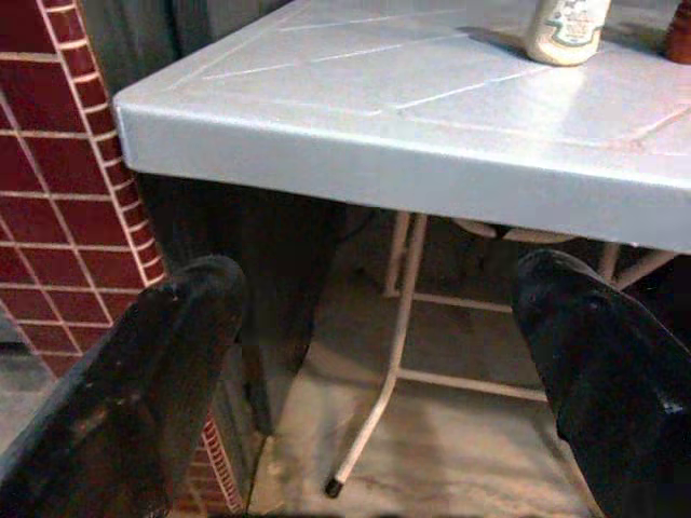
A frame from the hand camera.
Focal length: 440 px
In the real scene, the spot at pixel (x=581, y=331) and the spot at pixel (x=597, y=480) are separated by 2 centimeters, point to point.
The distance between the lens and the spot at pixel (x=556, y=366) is 8 centimeters.
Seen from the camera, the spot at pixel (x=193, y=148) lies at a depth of 27 centimeters.
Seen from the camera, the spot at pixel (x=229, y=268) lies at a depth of 9 centimeters.
